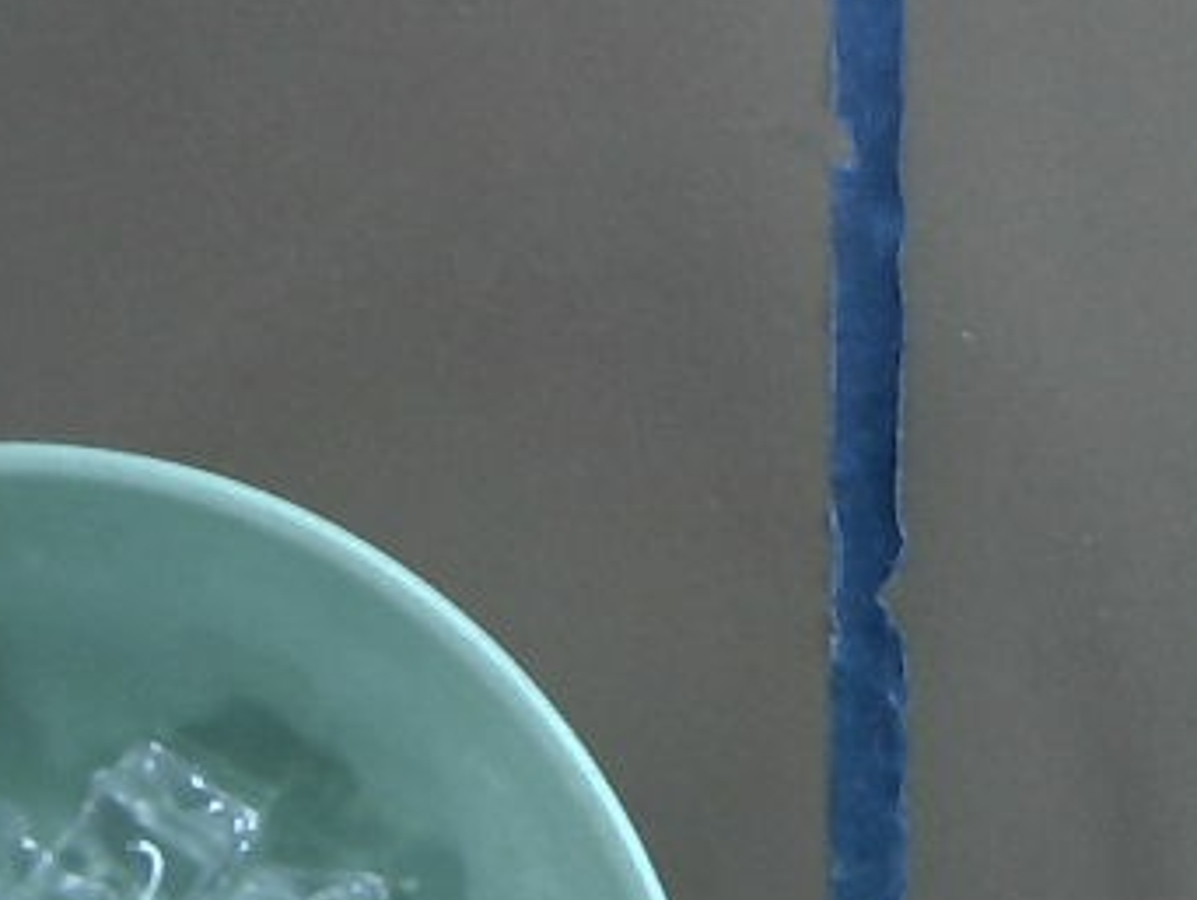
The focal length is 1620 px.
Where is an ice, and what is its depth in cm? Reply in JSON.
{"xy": [155, 845], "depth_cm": 19.5}
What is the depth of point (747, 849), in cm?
20.4
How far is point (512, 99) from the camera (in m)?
0.216
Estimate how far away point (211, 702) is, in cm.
19.4
